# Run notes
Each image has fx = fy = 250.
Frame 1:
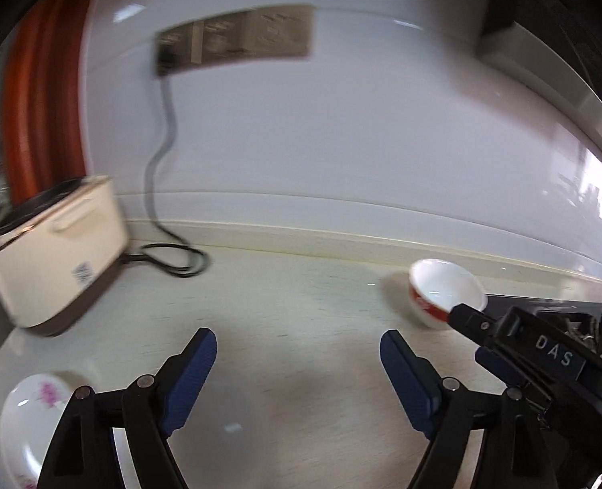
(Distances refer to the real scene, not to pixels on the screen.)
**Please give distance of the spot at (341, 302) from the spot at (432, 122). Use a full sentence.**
In the real scene, the spot at (341, 302) and the spot at (432, 122) are separated by 28.0 cm, point to point.

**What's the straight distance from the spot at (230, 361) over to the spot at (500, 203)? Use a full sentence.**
The spot at (230, 361) and the spot at (500, 203) are 45.0 cm apart.

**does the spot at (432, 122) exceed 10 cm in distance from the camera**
Yes

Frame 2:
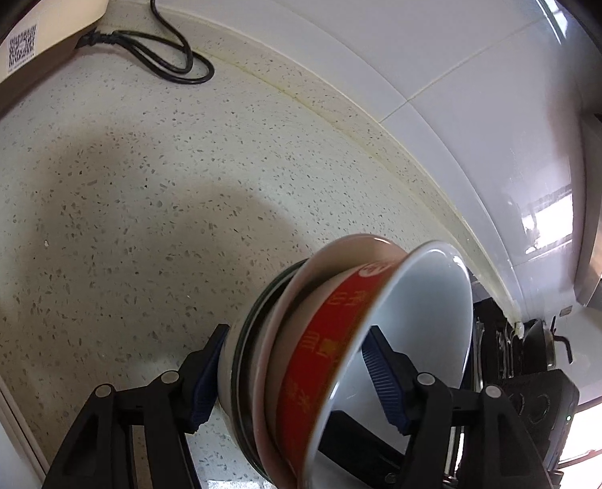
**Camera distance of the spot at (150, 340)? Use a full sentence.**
The spot at (150, 340) appears at a camera distance of 9.5 cm.

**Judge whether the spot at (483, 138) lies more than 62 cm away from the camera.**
No

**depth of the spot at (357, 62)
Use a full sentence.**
Relative to the camera, the spot at (357, 62) sits at a depth of 22.5 cm.

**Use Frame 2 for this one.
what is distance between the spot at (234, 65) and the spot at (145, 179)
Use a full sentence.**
The real-world distance between the spot at (234, 65) and the spot at (145, 179) is approximately 20.3 cm.

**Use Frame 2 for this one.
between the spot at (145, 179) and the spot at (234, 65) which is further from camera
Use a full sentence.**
Between the spot at (145, 179) and the spot at (234, 65), the greater distance from the camera belongs to the spot at (234, 65).

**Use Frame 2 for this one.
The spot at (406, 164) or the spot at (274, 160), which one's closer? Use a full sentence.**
Depth-wise, of the spot at (274, 160) and the spot at (406, 164), the nearer is the spot at (274, 160).

